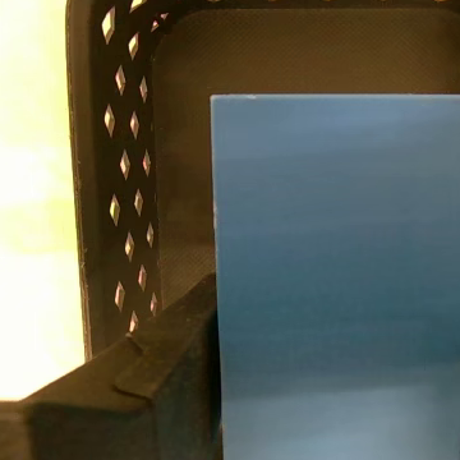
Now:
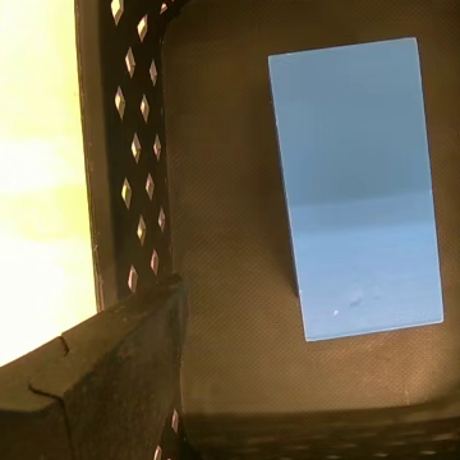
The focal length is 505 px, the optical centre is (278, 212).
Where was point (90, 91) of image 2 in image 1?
[79, 110]
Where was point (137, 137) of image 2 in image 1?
[126, 153]
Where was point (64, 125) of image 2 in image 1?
[53, 140]
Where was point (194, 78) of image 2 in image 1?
[184, 95]
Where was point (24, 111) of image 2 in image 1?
[14, 125]
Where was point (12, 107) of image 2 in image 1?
[1, 121]
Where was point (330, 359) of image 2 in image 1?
hidden
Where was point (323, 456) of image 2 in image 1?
out of view
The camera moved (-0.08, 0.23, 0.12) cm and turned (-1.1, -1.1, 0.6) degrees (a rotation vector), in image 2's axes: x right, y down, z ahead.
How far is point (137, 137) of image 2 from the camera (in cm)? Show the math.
In image 1: (126, 153)
Lens distortion: small
With the camera's turn undone = (126, 153) rotated by (1.1, 1.1, -0.6) degrees = (136, 145)
Shift in y = 145 − 137 = 8 px, too small to triangulate
Depth ≈ 14.6 cm
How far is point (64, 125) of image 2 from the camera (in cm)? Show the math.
In image 1: (53, 140)
Lens distortion: small
With the camera's turn undone = (53, 140) rotated by (1.1, 1.1, -0.6) degrees = (63, 133)
Shift in y = 133 − 125 = 8 px, too small to triangulate
Depth ≈ 17.6 cm
